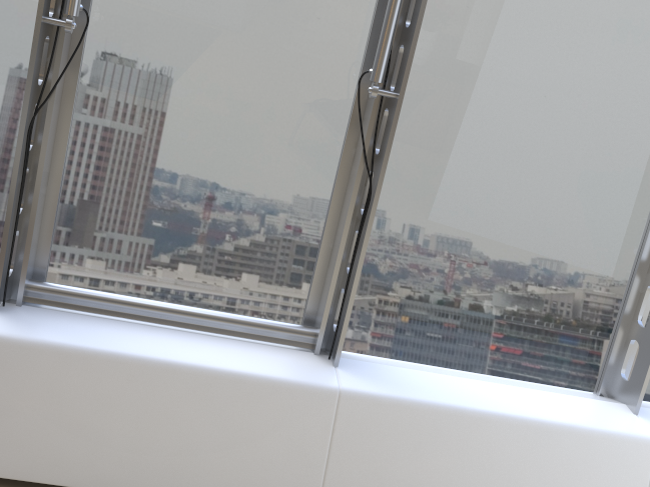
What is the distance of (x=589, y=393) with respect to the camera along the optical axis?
4.72 m

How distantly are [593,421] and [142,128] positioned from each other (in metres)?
2.52

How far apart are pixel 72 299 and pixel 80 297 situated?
0.12ft

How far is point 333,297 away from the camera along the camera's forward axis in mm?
4379

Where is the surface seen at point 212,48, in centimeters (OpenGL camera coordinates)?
(-51, 89, -400)

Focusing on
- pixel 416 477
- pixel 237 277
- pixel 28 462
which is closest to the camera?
pixel 28 462

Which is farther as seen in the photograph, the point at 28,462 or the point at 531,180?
the point at 531,180

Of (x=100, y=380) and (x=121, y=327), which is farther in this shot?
(x=121, y=327)

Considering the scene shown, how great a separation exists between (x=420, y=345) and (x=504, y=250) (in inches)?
25.3

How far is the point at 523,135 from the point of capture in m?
4.27

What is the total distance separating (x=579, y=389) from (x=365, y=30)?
86.7 inches

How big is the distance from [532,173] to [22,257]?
2.46 m

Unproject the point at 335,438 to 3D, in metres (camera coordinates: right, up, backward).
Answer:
(0.05, -0.86, -3.98)

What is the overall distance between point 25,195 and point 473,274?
7.13 feet

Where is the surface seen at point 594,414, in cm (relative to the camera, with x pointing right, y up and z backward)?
(130, -82, -432)

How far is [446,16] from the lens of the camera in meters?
4.06

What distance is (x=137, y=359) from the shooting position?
384cm

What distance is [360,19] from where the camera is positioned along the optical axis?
403 centimetres

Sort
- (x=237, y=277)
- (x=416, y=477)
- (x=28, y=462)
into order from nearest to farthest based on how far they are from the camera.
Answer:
(x=28, y=462) → (x=416, y=477) → (x=237, y=277)

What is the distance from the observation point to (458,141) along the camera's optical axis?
4.24 meters

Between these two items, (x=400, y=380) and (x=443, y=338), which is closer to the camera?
(x=400, y=380)

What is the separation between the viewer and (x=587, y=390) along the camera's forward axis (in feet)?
15.5

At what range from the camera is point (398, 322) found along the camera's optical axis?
177 inches
